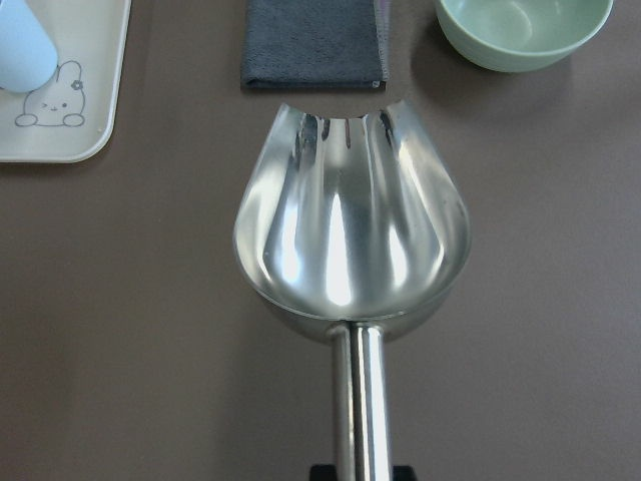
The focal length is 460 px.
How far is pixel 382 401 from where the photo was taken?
0.139 meters

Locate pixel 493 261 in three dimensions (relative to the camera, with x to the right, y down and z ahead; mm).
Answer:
(131, 17, 353)

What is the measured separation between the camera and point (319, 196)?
0.191m

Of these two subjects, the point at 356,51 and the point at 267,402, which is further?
the point at 356,51

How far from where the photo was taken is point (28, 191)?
37.6 centimetres

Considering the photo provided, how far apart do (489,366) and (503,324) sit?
33 millimetres

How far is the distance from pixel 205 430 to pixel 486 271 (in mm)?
237

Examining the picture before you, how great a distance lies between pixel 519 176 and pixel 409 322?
9.88 inches

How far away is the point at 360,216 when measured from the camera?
7.31 inches

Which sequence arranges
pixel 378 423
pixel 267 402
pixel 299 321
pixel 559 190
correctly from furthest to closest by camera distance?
pixel 559 190 > pixel 267 402 > pixel 299 321 > pixel 378 423

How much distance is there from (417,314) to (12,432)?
1.074ft

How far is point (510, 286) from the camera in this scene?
348 millimetres

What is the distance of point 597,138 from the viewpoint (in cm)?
37.4

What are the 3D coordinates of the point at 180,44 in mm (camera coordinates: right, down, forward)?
(-123, -170, 404)

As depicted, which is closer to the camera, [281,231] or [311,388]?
[281,231]

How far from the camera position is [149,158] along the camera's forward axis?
38.0 cm

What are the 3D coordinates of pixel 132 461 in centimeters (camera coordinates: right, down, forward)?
(-13.3, 15.7, 32.6)

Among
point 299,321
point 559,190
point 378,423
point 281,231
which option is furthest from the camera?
point 559,190

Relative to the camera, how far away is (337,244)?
18.2cm

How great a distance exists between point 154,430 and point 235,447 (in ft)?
0.196

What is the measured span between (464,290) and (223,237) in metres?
0.188

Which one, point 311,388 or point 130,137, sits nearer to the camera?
point 311,388

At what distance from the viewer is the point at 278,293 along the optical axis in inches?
6.84
